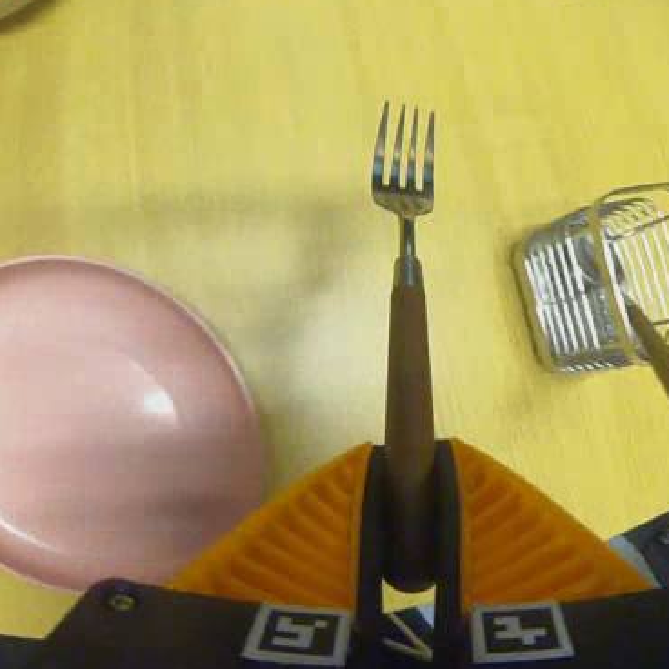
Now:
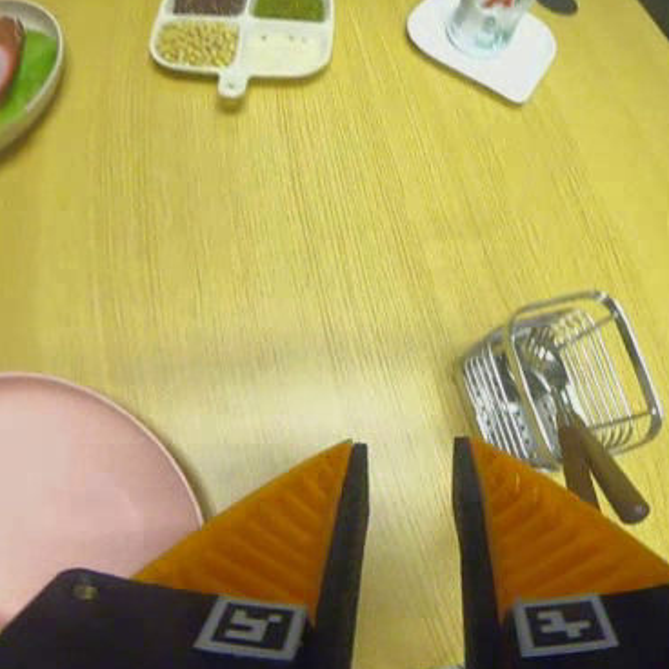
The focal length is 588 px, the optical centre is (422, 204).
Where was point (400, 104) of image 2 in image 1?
out of view
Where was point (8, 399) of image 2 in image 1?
[29, 288]
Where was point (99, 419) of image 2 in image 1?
[136, 301]
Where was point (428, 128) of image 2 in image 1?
[486, 5]
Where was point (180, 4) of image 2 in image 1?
out of view
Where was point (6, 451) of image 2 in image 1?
[24, 345]
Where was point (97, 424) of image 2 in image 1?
[133, 307]
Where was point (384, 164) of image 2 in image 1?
[443, 37]
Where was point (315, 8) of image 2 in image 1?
out of view
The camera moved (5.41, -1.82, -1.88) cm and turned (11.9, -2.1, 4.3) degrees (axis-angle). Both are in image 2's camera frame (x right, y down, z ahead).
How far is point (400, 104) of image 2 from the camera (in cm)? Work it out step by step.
Match in image 1: out of view, so can't triangulate
Depth ≈ 50.8 cm
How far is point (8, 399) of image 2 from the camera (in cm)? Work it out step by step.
Match in image 1: (29, 288)
Lens distortion: too large to triangulate
Depth ≈ 25.8 cm
